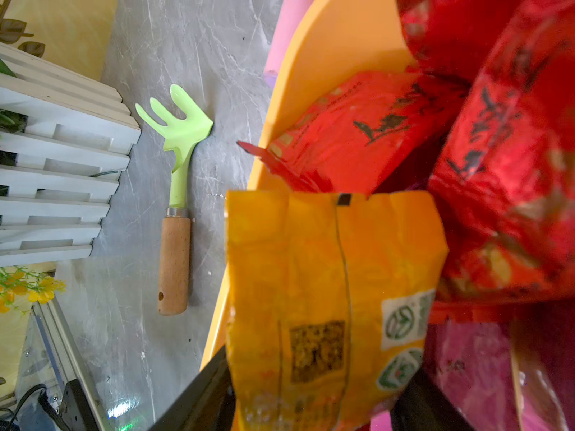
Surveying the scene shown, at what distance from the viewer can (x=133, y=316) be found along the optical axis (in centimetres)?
29.4

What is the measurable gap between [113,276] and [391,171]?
1.207ft

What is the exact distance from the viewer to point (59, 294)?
0.429 meters

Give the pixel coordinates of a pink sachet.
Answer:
(470, 365)

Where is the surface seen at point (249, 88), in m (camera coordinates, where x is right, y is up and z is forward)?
(-0.029, 0.097, 0.201)

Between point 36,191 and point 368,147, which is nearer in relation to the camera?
point 368,147

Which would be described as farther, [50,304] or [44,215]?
[50,304]

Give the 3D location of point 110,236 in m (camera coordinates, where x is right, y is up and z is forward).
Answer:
(-0.226, -0.026, 0.333)

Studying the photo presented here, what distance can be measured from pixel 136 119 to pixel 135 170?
0.187ft

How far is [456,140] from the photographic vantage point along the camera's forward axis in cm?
5.5

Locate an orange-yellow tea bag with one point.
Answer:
[329,279]

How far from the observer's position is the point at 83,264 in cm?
37.7

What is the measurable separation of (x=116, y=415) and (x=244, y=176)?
32.5cm

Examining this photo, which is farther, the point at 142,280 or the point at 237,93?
the point at 142,280

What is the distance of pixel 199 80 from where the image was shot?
0.240 m

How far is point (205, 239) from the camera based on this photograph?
0.739 ft

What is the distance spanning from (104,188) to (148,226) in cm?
8.6

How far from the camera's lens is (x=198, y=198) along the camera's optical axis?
0.234 metres

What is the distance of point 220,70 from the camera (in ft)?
0.734
